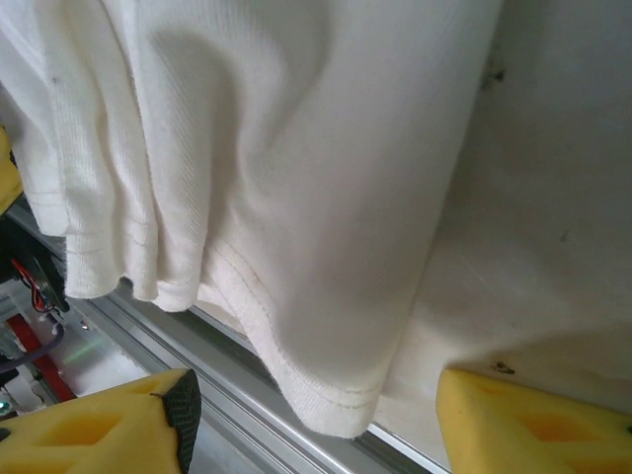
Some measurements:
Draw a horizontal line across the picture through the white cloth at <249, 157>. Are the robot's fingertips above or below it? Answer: below
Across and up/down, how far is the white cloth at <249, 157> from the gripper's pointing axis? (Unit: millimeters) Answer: left 16 and up 51
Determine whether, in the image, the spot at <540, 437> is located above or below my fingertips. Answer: below
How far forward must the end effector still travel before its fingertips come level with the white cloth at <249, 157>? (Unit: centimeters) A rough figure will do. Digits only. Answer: 2
